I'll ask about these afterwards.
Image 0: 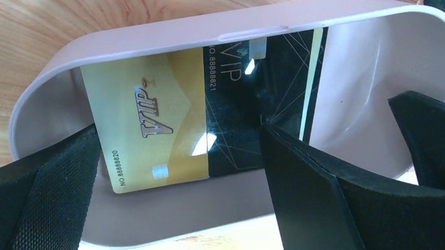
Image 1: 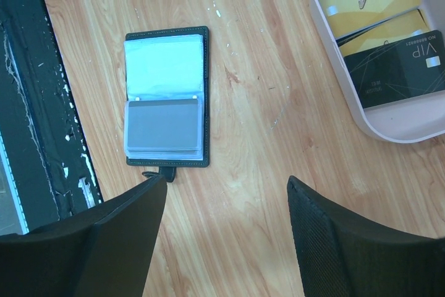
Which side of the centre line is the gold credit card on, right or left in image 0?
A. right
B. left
B.
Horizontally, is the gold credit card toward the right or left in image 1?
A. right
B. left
A.
